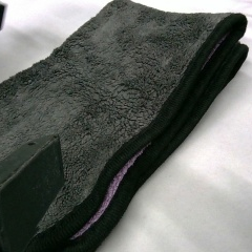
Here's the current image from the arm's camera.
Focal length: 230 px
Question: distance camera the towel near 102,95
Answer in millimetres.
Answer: 161 mm

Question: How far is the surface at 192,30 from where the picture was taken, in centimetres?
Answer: 16.3 cm

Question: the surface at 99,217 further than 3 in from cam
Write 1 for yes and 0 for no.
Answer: 1

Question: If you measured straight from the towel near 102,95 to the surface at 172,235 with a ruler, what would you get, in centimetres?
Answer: 9.9 cm

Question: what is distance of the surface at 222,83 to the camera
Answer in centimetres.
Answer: 14.5 cm

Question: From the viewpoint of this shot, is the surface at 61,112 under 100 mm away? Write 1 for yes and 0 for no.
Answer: 0

